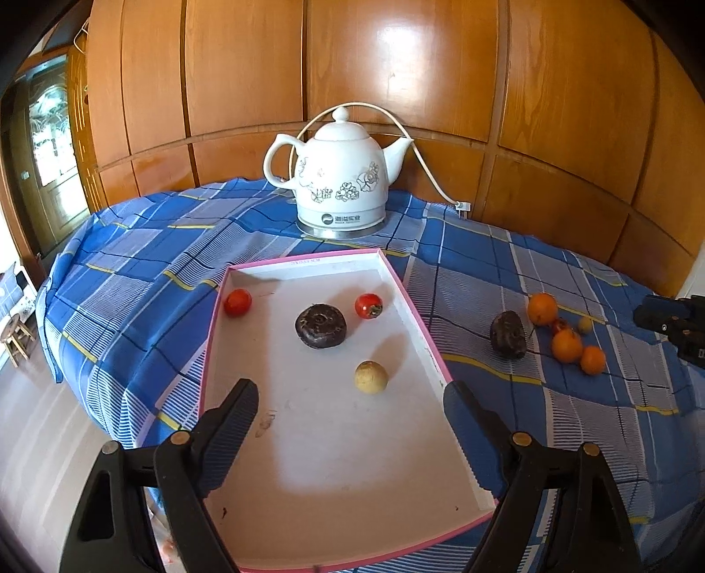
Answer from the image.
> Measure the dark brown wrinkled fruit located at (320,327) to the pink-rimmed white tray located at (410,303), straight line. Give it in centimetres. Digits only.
8.7
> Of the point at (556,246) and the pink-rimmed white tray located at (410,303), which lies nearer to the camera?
pink-rimmed white tray located at (410,303)
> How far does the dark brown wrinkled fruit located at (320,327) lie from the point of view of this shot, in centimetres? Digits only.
23.6
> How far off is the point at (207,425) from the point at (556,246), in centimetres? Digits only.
66.9
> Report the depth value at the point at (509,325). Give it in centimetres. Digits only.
23.5
